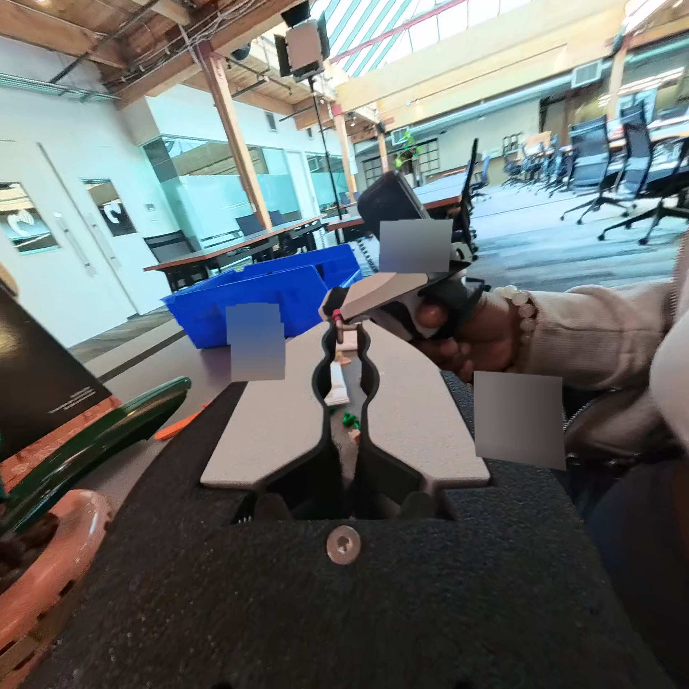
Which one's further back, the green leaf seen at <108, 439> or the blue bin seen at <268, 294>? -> blue bin
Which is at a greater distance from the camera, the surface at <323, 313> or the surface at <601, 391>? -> surface at <601, 391>
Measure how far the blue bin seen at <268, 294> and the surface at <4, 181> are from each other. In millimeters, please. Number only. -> 5164
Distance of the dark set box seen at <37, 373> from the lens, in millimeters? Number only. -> 262
